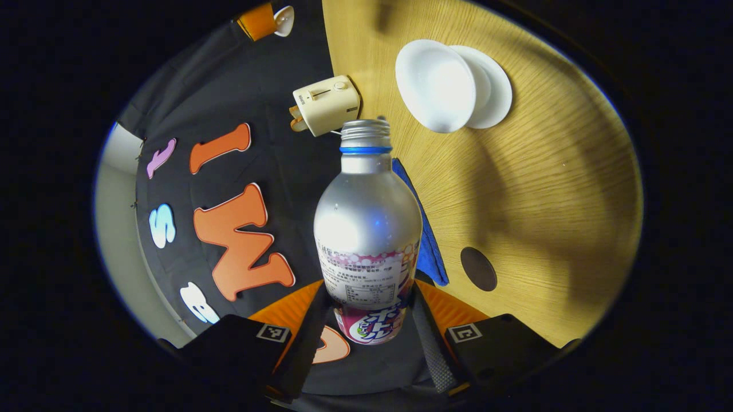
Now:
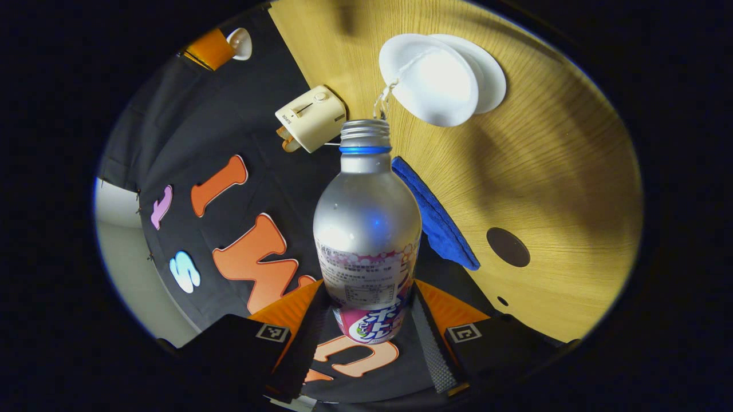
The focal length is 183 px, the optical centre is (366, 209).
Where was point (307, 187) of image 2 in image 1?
[302, 169]
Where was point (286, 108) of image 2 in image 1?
[304, 89]
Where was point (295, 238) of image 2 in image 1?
[277, 214]
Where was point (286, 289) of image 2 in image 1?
[255, 263]
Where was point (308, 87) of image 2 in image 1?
[332, 74]
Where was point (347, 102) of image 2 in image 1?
[363, 96]
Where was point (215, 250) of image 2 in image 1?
[197, 210]
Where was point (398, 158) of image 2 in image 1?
[396, 160]
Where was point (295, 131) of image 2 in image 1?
[306, 113]
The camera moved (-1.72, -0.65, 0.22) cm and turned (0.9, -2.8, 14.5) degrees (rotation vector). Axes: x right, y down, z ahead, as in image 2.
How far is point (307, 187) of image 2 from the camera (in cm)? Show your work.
In image 1: (302, 169)
Lens distortion: too large to triangulate
Depth by eye ≈ 52.8 cm
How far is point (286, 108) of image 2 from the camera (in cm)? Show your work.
In image 1: (304, 89)
Lens distortion: too large to triangulate
Depth by eye ≈ 33.5 cm
